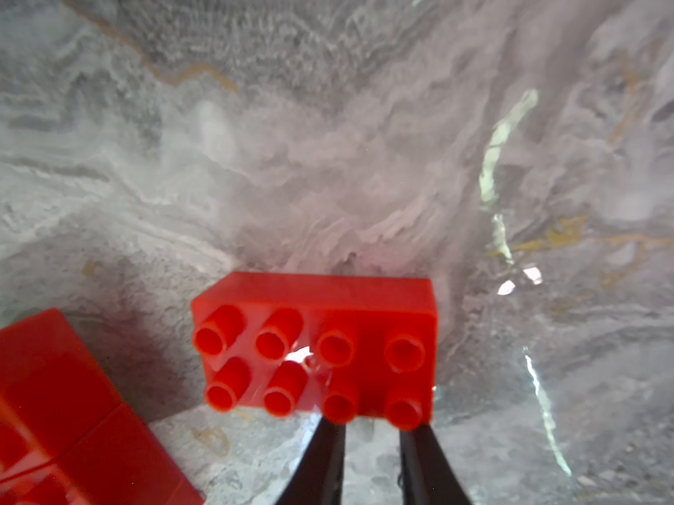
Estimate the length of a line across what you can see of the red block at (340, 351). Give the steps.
Physical size ≈ 6.0 cm
Opposite edges: (194, 346), (434, 355)
Size in the image = sqrt((434 - 194)^2 + (355 - 346)^2) = 240 px
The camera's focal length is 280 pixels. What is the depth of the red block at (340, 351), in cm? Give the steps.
Distance from the camera = focal length * physical size / size in the image = 280 * 6.0 / 240 = 7.0 cm
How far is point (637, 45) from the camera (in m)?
0.06
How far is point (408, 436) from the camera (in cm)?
7.4
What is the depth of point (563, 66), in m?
0.07
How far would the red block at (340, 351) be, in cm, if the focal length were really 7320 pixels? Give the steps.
Distance from the camera = focal length * physical size / size in the image = 7320 * 6.0 / 240 = 183.0 cm
